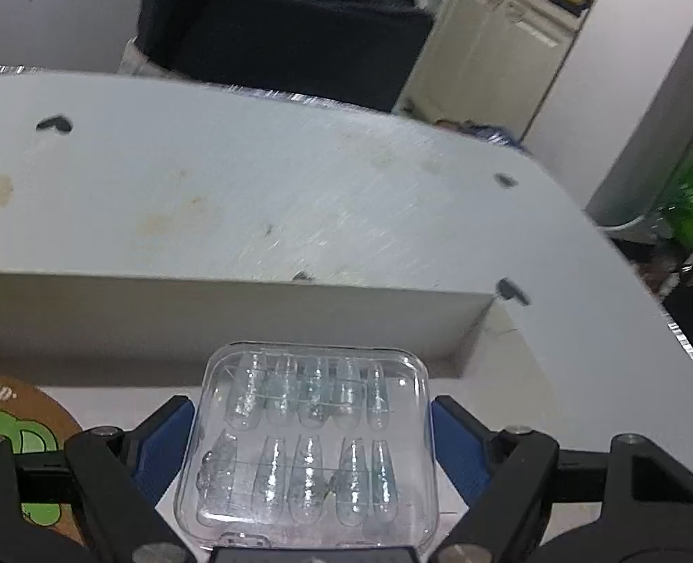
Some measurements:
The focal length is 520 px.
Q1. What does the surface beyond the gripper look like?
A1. It is a white surface with a sunken compartment, a few stains and some small dark marks.

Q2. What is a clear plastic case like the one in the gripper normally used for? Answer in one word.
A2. Storage

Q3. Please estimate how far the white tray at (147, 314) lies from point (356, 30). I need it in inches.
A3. Best guess: 20.0 inches.

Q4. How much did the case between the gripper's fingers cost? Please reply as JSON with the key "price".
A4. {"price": "can't tell from the photo"}

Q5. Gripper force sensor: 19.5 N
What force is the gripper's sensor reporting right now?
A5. The gripper's force sensor reads 19.5 N.

